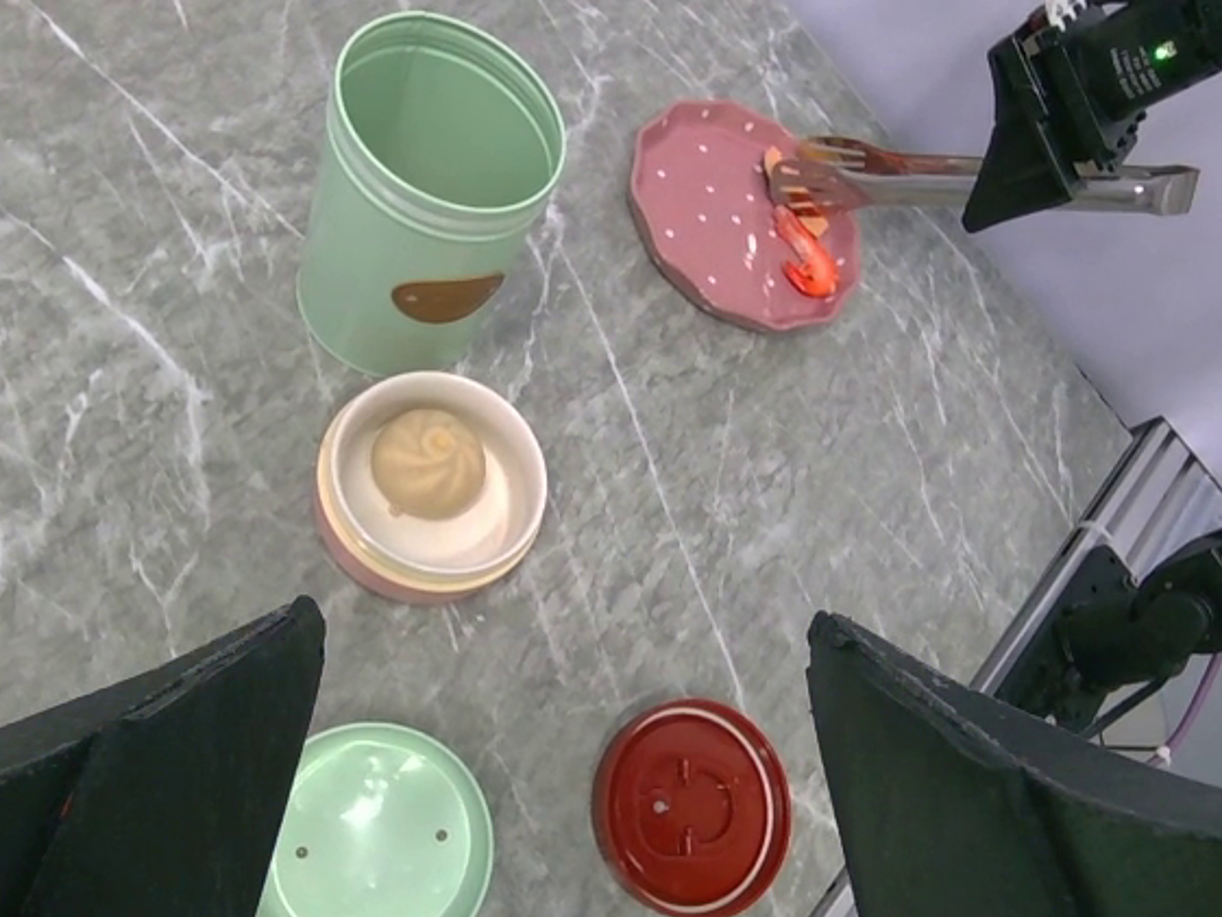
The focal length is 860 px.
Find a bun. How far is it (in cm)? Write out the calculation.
Pixel: (425, 462)
Endpoints: (371, 463), (484, 463)
Span in the image = 484 - 371 = 113 px
Physical span ~ 5.8 cm
Depth = focal length * physical span / span in the image = 860 * 5.8 / 113 = 44.1 cm
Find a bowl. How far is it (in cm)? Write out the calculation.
Pixel: (349, 545)
Endpoints: (316, 487), (545, 487)
Span in the image = 545 - 316 = 229 px
Physical span ~ 11.7 cm
Depth = focal length * physical span / span in the image = 860 * 11.7 / 229 = 43.9 cm
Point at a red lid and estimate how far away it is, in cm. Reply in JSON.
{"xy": [691, 807], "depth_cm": 47.5}
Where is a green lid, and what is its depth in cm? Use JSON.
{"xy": [371, 854], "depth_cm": 39.9}
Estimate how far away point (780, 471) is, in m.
0.585
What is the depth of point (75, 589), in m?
0.393
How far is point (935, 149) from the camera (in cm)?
79.2
